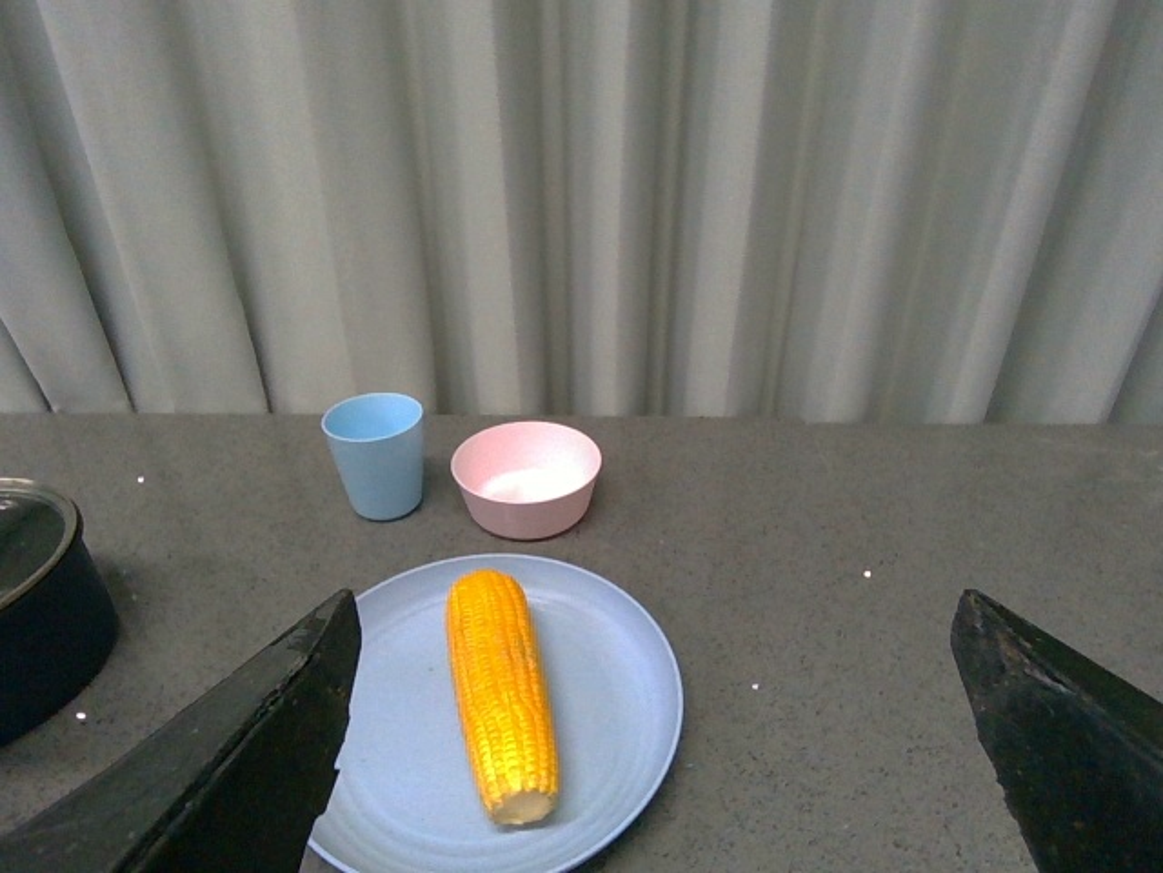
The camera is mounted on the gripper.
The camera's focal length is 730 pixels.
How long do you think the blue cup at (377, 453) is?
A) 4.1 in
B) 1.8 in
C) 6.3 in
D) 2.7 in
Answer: A
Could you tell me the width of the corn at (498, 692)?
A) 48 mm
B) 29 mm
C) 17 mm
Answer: A
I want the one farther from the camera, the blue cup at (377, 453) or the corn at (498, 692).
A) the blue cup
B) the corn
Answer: A
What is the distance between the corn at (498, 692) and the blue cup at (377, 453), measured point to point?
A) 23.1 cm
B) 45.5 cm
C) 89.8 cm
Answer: A
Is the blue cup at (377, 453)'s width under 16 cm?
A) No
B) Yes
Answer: B
